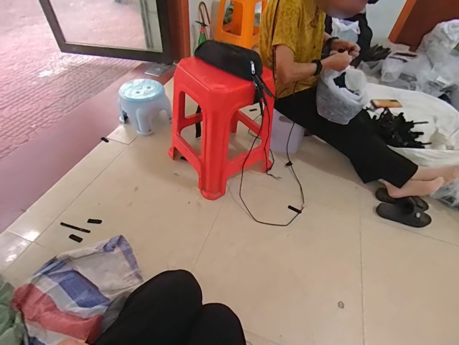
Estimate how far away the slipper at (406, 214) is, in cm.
105.7
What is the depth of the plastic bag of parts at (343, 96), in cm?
108.0
